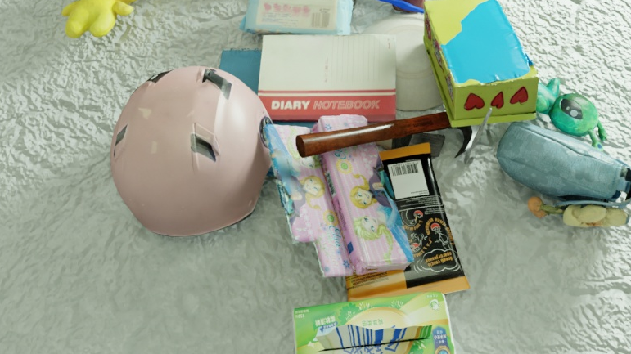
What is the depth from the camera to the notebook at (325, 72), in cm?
114.0
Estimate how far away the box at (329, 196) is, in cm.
99.7
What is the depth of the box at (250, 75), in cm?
115.0
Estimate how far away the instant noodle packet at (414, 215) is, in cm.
103.8
